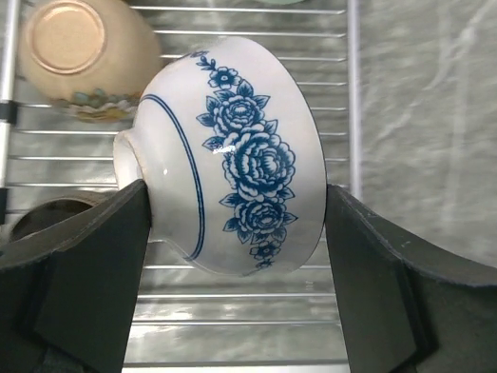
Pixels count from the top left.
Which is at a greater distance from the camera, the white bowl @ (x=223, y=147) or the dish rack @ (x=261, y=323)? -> the dish rack
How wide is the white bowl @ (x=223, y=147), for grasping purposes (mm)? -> 69 millimeters
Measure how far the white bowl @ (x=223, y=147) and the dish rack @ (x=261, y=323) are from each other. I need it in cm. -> 28.6 centimeters
